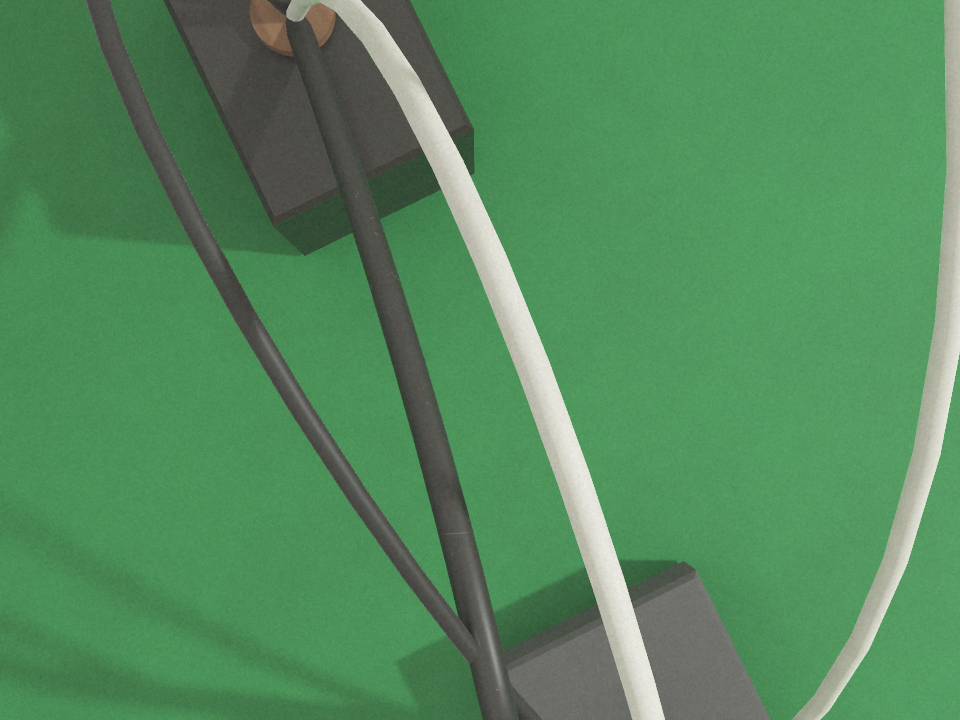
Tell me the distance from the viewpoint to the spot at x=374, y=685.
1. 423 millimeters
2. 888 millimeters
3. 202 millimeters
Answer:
1.
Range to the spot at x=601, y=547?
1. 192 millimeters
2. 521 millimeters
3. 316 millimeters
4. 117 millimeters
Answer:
1.
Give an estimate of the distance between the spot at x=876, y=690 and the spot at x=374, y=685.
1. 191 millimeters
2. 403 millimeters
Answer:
1.
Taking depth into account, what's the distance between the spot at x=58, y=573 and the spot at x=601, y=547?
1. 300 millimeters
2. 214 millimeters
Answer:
1.
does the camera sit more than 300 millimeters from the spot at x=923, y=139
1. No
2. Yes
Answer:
2.
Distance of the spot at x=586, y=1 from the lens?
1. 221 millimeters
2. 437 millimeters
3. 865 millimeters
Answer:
2.
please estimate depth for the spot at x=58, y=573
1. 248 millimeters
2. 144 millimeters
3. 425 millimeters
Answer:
3.
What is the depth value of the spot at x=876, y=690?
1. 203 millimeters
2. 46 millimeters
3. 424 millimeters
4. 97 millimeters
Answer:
3.
